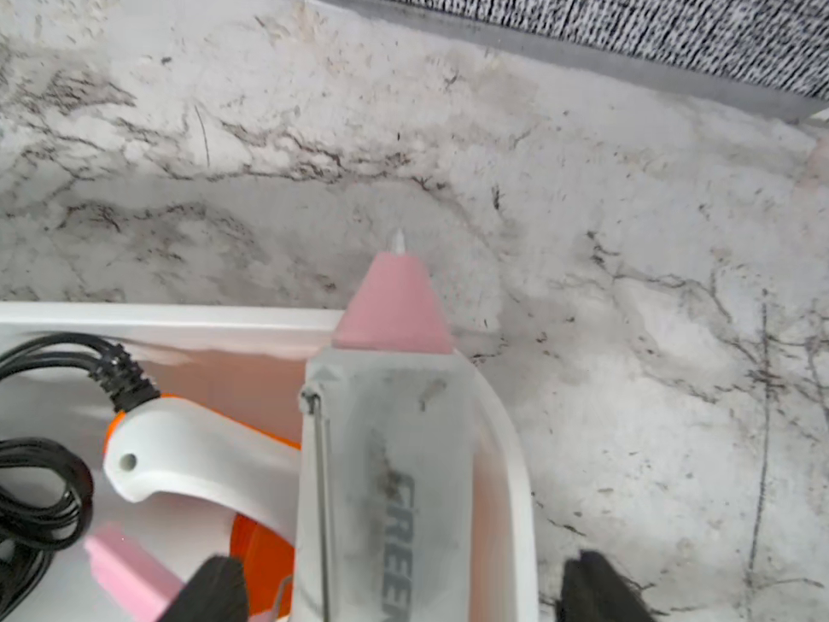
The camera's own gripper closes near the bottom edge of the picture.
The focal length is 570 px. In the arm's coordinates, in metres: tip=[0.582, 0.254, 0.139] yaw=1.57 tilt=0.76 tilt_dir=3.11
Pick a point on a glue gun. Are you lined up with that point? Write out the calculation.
Glue gun: pixel (384, 481)
Going straight down, the gripper lands at: (403, 566)
Error right in the image ≈ -0.004 m
Error up in the image ≈ 0.016 m
Image right, in the arm's axes = (cos(yaw), sin(yaw)) = (cos(1.57), sin(1.57)) = (0.001, 1.000)
Image up, in the arm's axes = (-sin(yaw), cos(yaw)) = (-1.000, 0.001)
Move = error right * image right + error up * image up = -0.004 * (0.001, 1.000) + 0.016 * (-1.000, 0.001) = (-0.016, -0.004) m
New position = tip + move = (0.582, 0.254) + (-0.016, -0.004) = (0.566, 0.250) m
Length of the move = sqrt((-0.016)^2 + (-0.004)^2) = 0.016 m
Lined up (within 0.02 m)? 0.016 < 0.02, so yes
